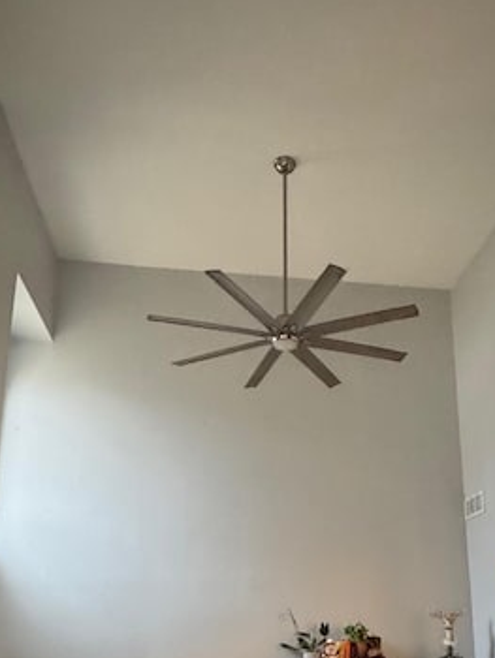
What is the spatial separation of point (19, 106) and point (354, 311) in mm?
3010

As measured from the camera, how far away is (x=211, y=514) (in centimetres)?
496

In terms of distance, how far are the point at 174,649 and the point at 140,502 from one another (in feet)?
3.88

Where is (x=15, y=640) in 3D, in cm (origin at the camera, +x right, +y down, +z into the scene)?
(-169, 228, 436)

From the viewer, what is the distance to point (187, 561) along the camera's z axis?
15.6 ft

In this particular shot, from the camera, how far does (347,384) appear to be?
5547 mm

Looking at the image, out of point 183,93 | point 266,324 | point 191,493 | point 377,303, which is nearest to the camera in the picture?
point 266,324

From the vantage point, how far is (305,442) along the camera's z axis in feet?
17.4

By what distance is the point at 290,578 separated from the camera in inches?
186

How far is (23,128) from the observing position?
14.8ft

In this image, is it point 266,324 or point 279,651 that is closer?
point 266,324

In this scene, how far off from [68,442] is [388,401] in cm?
272

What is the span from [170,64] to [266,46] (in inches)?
21.3

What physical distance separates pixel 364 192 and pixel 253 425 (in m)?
2.01

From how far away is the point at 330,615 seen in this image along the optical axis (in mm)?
4614

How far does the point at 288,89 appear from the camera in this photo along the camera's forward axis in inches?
156

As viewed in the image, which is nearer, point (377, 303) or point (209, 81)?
point (209, 81)

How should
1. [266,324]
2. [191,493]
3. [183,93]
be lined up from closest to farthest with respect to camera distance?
[266,324], [183,93], [191,493]

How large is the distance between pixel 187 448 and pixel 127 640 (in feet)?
5.22

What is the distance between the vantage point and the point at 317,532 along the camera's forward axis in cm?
493

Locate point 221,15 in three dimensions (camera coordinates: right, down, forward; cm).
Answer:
(-9, -142, 352)

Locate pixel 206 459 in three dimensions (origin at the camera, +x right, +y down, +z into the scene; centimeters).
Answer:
(-33, 113, 518)
